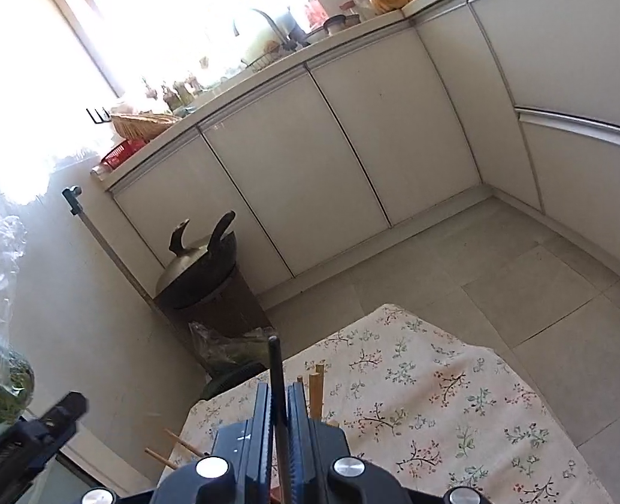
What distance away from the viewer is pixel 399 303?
1.08m

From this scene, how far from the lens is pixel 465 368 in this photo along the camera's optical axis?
1.466ft

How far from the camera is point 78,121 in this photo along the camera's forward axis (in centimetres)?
118.4

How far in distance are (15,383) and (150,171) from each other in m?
0.98

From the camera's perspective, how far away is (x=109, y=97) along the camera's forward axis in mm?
1555

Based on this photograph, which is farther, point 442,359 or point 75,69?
point 75,69

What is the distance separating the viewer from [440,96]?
1143 mm

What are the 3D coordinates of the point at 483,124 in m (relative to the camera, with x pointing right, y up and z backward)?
(0.547, 0.415, -1.032)

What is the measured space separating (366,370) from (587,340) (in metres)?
0.53

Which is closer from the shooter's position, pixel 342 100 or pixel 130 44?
pixel 342 100

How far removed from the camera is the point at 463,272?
1049mm

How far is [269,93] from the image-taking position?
1.11 meters

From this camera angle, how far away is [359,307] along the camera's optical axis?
1.16 m

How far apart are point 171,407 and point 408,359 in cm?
73.2

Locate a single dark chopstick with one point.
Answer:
[277,382]

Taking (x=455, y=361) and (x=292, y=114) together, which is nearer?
(x=455, y=361)

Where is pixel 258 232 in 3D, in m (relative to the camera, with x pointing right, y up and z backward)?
(-0.179, 0.070, -1.284)

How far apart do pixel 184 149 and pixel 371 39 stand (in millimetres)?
715
